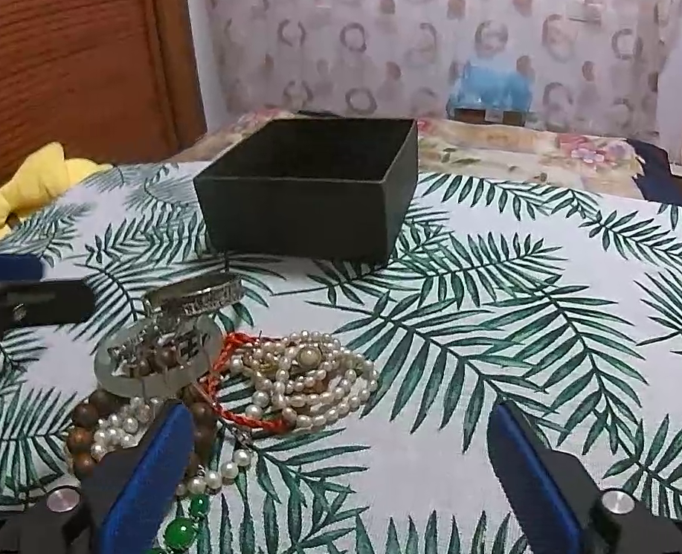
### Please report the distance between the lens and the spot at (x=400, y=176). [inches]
Looks like 11.7 in.

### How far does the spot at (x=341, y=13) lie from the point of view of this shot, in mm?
Looks like 1913 mm.

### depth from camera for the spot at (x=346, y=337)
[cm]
Its depth is about 23.8 cm.

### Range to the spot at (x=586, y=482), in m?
Somewhere near 0.075 m.

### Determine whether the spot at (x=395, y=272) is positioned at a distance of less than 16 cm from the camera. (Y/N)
N

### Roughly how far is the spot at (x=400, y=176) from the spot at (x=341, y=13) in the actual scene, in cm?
I get 200.2 cm.

